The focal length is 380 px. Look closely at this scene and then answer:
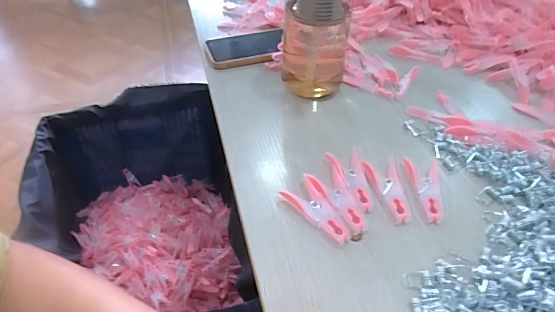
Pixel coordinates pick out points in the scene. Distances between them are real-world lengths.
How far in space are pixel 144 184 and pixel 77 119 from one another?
296 mm

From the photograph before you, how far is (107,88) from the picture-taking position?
1.736 m

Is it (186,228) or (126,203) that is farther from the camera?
(126,203)

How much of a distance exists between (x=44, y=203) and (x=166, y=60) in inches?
46.90

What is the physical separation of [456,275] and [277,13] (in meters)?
0.497

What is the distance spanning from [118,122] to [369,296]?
3.109 ft

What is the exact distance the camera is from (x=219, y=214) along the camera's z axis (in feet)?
3.417

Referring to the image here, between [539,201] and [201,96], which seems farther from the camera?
[201,96]

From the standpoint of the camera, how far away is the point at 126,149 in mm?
1132

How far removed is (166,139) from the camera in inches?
45.01

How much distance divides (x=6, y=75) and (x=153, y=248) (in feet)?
4.985

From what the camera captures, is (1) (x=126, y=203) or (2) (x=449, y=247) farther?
(1) (x=126, y=203)

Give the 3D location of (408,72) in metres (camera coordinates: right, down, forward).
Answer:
(0.182, -0.116, 0.523)

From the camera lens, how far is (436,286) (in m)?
0.303

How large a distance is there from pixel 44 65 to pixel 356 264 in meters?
2.055

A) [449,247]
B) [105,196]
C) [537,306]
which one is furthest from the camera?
[105,196]

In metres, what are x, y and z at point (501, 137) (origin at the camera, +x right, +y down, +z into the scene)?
(0.252, -0.021, 0.425)

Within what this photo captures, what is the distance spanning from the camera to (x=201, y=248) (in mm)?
903

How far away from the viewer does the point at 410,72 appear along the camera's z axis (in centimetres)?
52.4

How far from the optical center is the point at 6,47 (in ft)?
6.614

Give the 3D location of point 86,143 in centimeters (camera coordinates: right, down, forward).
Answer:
(-54.0, -3.6, 106.5)

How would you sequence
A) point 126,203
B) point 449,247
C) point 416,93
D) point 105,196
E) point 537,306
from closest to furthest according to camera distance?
point 537,306, point 449,247, point 416,93, point 126,203, point 105,196

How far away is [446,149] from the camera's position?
1.386ft
